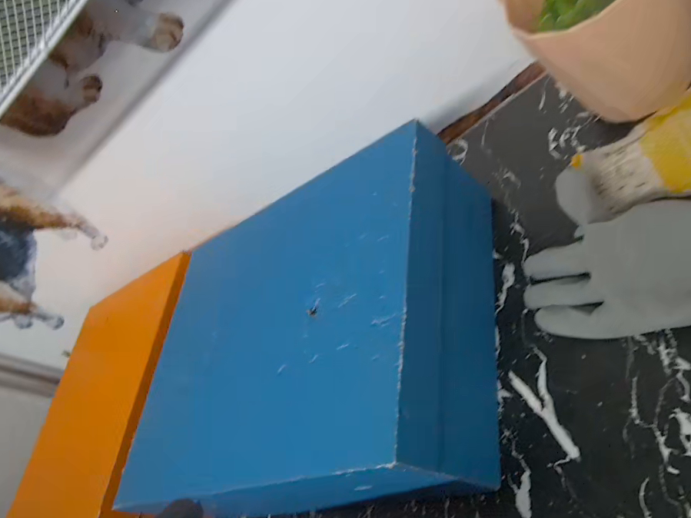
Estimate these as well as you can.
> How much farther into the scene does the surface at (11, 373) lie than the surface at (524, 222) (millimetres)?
Approximately 501 millimetres
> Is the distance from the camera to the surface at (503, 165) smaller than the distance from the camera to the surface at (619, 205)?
No
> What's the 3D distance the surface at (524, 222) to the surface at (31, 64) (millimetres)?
Approximately 382 millimetres
